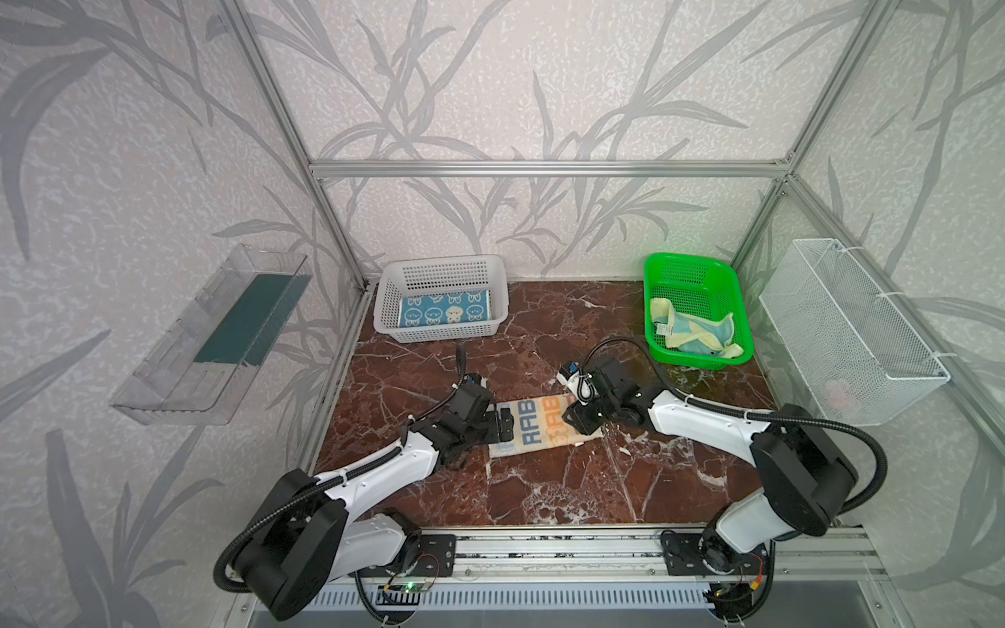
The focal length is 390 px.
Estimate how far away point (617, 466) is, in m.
0.868
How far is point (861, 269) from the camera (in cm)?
74.8
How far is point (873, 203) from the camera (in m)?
0.765
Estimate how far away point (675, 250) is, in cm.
121.1
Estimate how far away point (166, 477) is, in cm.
61.4
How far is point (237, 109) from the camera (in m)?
0.757
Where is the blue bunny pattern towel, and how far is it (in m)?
(455, 307), 1.146 m
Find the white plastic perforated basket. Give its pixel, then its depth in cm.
(465, 296), 117.1 cm
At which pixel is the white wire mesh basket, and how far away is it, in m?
(870, 370), 0.625 m
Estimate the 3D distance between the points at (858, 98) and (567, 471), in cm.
99.5
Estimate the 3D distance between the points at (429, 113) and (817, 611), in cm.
126.8
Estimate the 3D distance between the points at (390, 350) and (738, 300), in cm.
97.6
